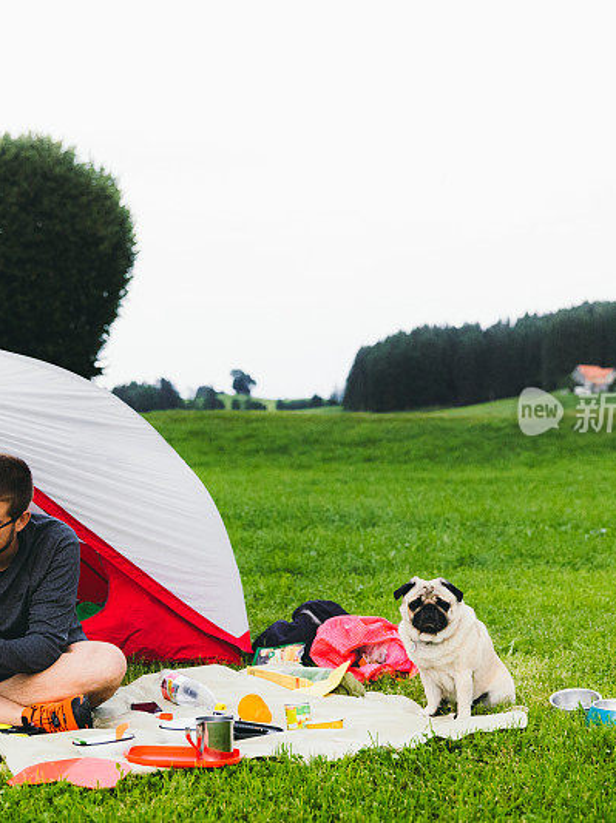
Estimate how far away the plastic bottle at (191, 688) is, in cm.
440.6
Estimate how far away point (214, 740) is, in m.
3.561
